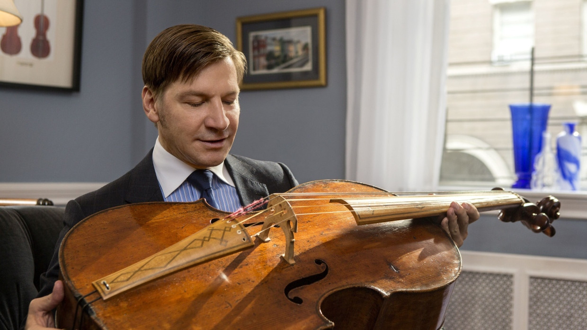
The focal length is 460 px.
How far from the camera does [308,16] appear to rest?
2.59 metres

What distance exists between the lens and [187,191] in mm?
1105

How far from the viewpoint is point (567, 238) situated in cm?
207

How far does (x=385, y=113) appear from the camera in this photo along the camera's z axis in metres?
2.37

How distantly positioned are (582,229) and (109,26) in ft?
8.30

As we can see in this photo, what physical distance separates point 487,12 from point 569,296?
1.43 m

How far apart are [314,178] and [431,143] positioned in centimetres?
67

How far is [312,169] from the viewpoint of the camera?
102 inches

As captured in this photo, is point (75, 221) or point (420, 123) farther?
point (420, 123)

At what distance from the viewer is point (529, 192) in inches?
82.7

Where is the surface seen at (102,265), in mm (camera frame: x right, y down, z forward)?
(-277, 147, 674)

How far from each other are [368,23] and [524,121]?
2.97 feet

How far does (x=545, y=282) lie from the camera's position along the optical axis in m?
2.07

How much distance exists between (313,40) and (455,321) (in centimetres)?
164

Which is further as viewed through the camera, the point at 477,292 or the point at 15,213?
the point at 477,292

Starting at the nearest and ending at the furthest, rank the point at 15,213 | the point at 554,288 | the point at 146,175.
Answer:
the point at 146,175
the point at 15,213
the point at 554,288

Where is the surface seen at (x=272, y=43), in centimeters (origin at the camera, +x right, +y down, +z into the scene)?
(-12, -70, 268)

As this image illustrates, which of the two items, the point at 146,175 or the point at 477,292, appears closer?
the point at 146,175

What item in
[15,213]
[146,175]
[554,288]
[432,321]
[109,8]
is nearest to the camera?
[432,321]

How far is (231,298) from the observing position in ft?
2.17

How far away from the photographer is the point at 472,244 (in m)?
2.23

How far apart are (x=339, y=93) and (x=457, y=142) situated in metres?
0.68

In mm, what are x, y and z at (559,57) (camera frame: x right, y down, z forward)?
(1308, -528, 2279)
